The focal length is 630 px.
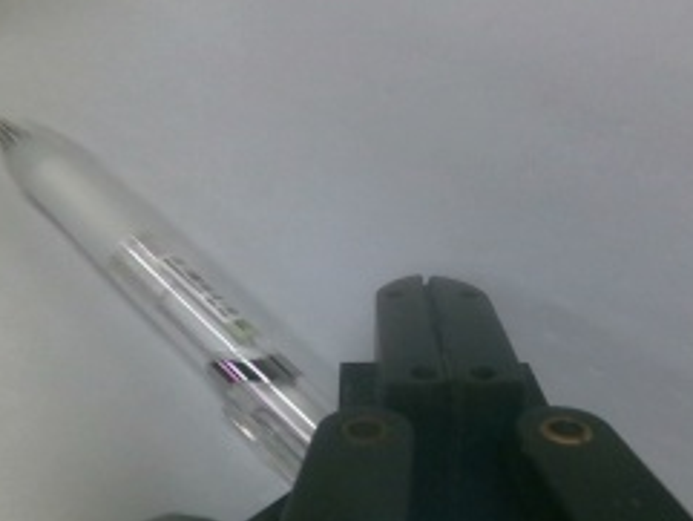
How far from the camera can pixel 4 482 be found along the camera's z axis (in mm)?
113

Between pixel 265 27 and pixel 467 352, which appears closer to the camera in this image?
pixel 467 352

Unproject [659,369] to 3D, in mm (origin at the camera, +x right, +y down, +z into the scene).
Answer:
(56, 20, 109)

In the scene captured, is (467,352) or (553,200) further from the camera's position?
(553,200)

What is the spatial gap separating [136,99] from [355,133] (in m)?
0.054

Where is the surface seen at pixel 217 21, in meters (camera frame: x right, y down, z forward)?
(-0.032, -0.060, 0.161)

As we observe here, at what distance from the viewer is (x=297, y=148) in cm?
14.0

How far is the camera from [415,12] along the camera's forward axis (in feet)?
0.509

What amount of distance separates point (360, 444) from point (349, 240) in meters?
0.065

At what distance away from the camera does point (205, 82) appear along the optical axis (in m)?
0.152

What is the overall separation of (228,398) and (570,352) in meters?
0.064

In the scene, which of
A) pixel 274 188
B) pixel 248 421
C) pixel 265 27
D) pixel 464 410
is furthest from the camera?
pixel 265 27

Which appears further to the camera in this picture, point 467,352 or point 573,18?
point 573,18

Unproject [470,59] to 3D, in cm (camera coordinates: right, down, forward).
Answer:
(2.9, -4.7, 14.7)

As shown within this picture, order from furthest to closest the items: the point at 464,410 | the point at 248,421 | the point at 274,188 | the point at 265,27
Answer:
the point at 265,27 → the point at 274,188 → the point at 248,421 → the point at 464,410

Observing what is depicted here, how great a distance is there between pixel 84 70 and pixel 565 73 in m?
0.115

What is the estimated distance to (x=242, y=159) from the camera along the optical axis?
14.0 centimetres

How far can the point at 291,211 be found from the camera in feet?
0.435

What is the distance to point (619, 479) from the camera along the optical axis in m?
0.060

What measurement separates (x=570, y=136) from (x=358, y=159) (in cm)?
4.6

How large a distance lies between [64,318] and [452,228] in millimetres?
80

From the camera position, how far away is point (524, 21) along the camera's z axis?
15.0 cm

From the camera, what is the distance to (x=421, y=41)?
15.1 centimetres
